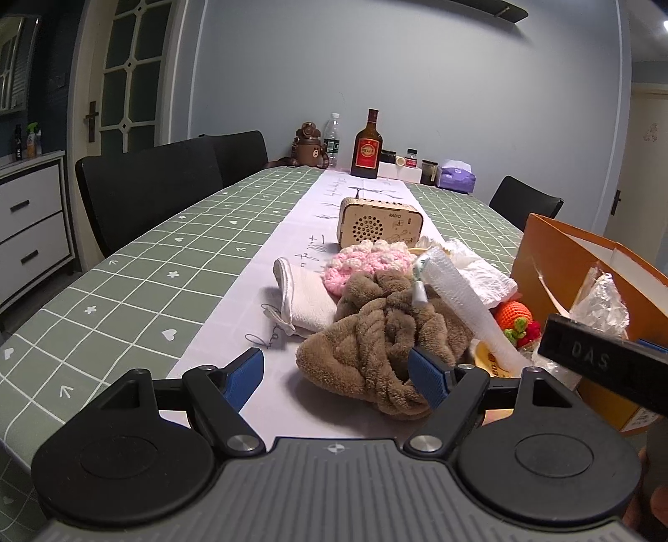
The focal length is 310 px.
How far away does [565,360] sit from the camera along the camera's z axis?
0.398 feet

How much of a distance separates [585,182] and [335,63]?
1294mm

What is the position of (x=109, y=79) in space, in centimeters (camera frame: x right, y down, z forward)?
(-126.5, -111.5, 113.0)

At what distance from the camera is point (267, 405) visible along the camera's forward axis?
0.194m

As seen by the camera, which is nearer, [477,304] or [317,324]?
[477,304]

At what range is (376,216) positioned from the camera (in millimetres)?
415

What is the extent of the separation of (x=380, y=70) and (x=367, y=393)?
48.82 inches

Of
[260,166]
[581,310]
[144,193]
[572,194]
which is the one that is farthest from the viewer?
[572,194]

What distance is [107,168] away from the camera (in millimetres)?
353

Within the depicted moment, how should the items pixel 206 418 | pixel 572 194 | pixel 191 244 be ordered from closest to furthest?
pixel 206 418
pixel 191 244
pixel 572 194

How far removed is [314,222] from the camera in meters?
0.542

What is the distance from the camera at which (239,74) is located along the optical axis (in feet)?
3.472

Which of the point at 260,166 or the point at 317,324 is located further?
the point at 260,166

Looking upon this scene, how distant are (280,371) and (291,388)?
19 millimetres

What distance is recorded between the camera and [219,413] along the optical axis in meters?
0.072

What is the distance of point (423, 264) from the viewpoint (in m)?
0.209

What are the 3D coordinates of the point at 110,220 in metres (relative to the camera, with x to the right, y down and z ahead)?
(-0.321, -0.083, 0.359)

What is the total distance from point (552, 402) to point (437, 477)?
54 mm

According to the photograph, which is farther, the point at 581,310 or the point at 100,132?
the point at 100,132

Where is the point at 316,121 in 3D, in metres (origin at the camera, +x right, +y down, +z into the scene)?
(-0.074, -0.627, 1.143)

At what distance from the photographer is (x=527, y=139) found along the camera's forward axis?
108.2cm

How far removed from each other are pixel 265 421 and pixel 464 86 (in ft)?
4.399

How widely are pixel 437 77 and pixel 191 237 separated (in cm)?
114.1
